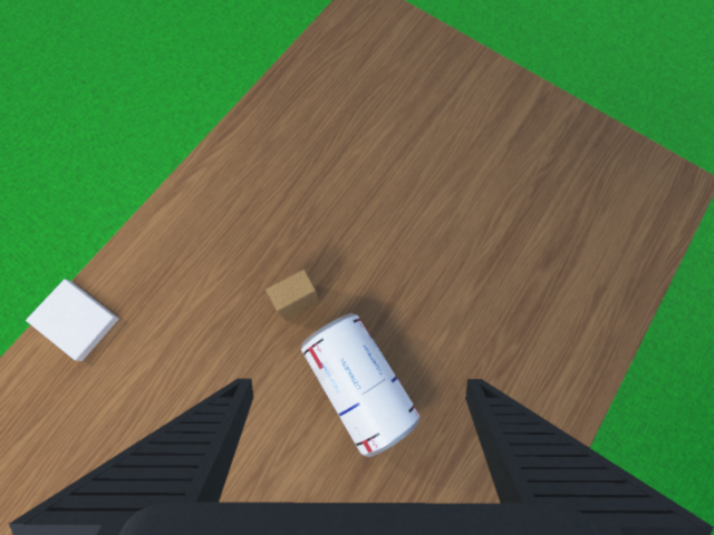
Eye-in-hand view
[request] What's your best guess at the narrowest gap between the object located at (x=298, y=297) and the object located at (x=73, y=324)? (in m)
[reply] 0.169 m.
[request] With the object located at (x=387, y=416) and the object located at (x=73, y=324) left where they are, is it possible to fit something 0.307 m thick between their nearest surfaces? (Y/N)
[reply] N.
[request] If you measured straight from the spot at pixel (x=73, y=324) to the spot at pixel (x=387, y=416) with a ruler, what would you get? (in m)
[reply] 0.338 m.
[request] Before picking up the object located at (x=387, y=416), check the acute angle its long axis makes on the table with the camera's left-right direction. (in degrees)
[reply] 58 degrees.
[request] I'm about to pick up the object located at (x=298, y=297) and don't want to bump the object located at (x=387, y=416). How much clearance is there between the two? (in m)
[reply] 0.033 m.
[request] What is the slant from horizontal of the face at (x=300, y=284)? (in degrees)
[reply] 0 degrees.
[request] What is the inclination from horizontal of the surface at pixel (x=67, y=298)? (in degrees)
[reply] 0 degrees.
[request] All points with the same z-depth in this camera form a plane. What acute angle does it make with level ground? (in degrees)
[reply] 16 degrees.
